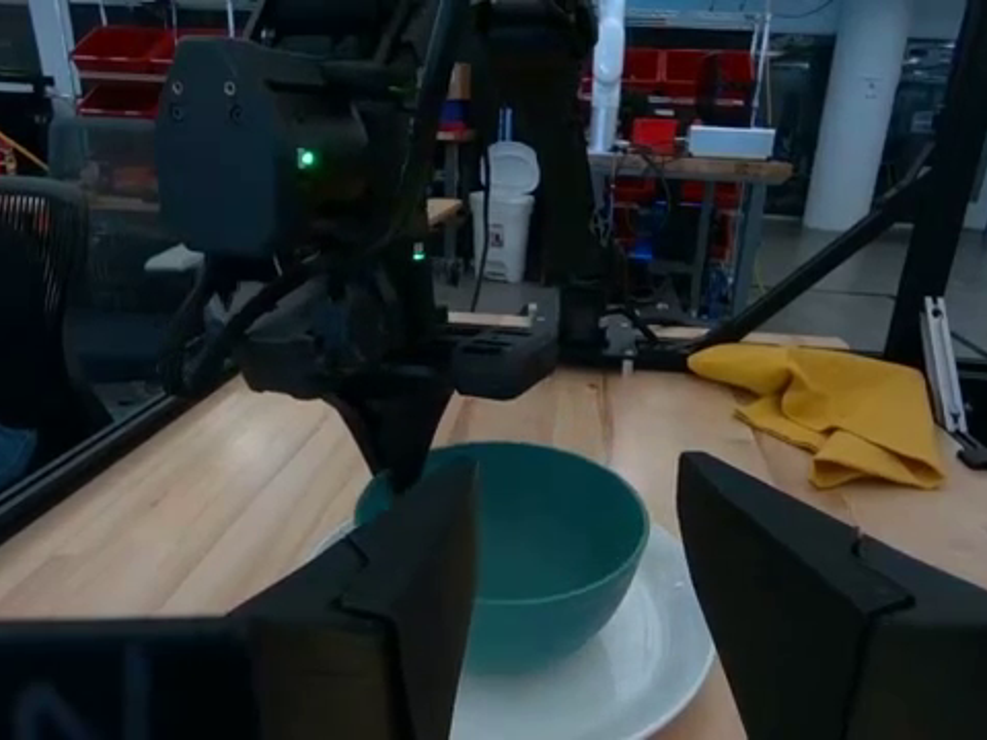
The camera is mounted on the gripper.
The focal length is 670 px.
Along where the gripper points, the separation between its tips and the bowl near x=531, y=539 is 24.9 cm.
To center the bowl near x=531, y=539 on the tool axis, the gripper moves 0.8 cm left and 17.4 cm down.
